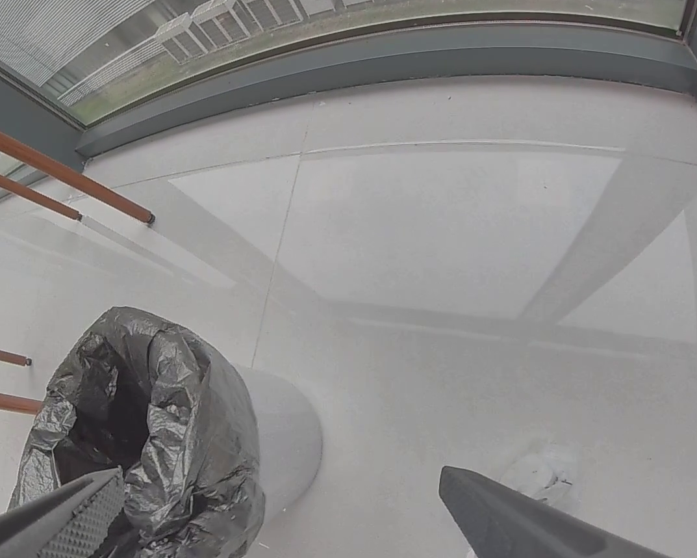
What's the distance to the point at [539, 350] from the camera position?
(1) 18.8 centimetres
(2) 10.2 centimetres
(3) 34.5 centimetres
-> (3)
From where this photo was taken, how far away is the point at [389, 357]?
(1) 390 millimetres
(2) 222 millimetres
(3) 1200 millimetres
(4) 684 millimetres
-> (1)
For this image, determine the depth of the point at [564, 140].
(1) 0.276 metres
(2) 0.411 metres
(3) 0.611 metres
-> (2)
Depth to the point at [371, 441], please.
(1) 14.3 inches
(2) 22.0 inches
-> (1)
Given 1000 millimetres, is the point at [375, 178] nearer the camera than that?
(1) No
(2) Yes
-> (2)
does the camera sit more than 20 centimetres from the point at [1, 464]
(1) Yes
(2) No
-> (1)
